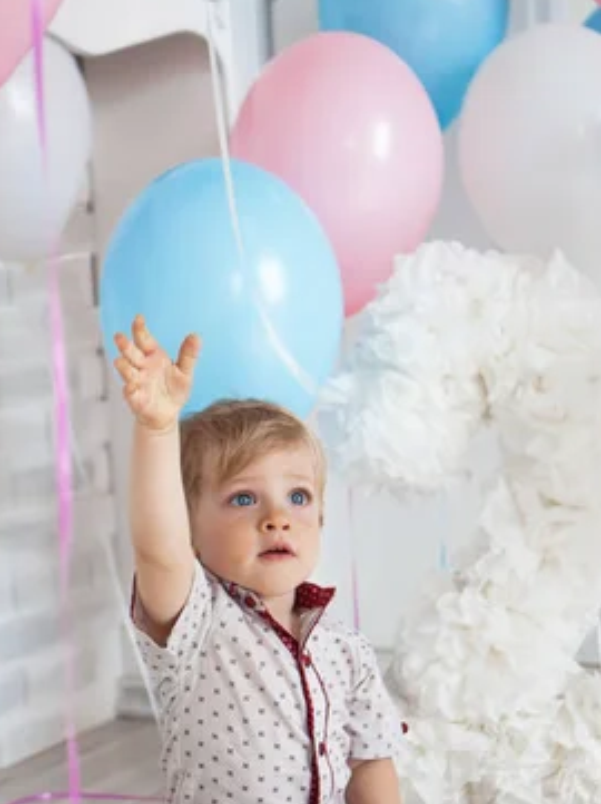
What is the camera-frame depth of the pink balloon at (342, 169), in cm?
185.2
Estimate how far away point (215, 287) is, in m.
1.58
